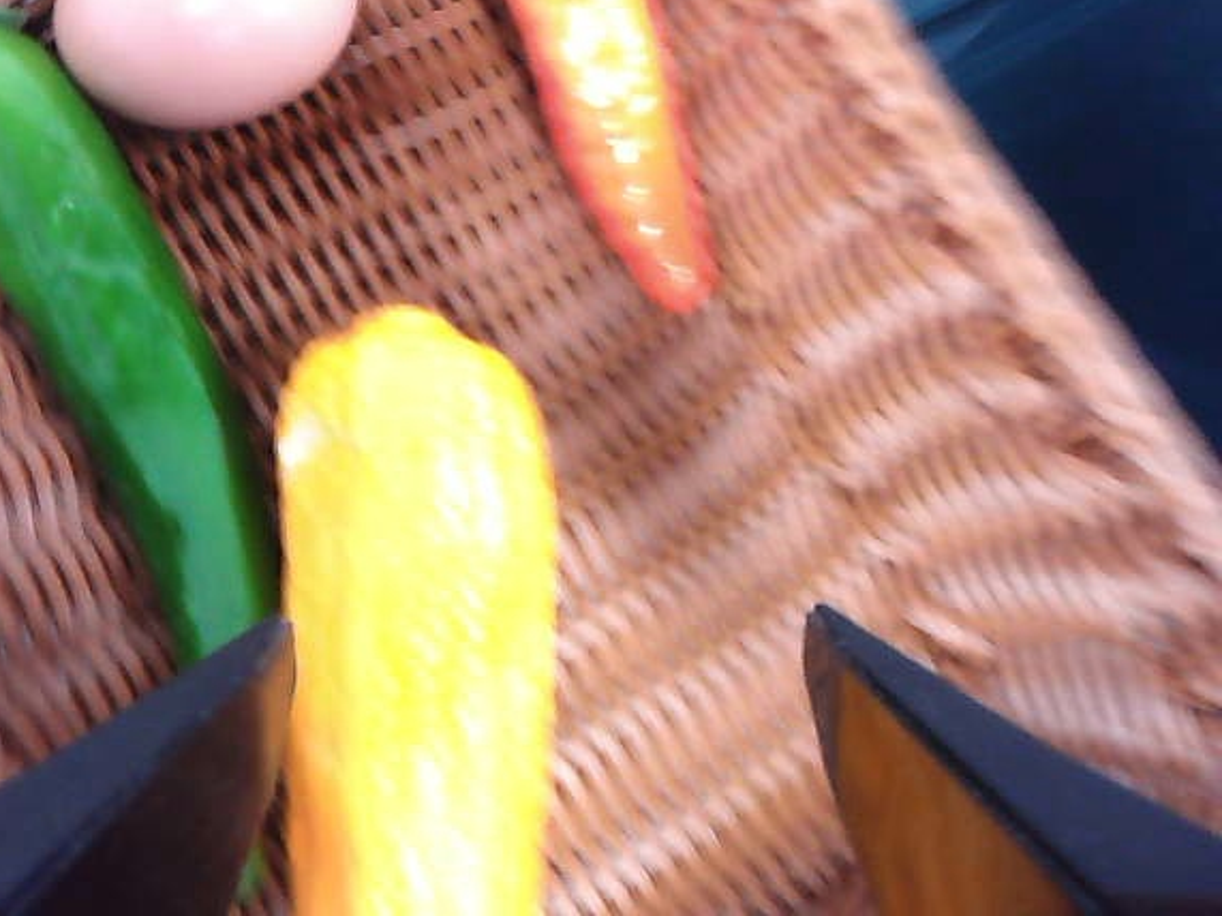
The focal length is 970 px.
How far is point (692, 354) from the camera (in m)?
0.22
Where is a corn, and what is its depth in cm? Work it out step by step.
Pixel: (420, 593)
Edges: (285, 609), (555, 609)
Apparent size = 555 − 285 = 270 px
True size ≈ 4.7 cm
Distance from the camera = focal length × true size / apparent size = 970 × 4.7 / 270 = 16.9 cm
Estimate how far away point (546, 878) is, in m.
0.20
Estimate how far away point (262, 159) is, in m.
0.22
